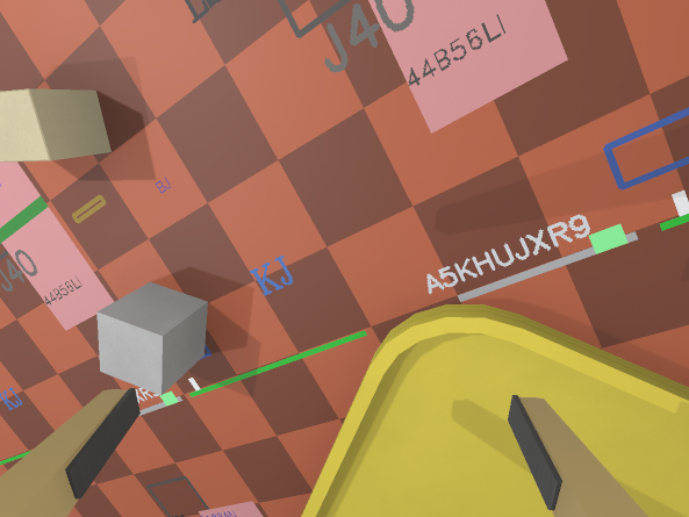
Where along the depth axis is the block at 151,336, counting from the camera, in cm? 19.2 centimeters
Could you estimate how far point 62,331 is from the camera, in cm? 26.4 centimeters
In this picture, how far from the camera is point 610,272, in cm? 16.0 centimeters
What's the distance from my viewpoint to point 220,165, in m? 0.192 meters
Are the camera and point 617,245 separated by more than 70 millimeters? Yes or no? Yes
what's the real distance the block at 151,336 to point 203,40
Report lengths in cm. 13.1 centimeters
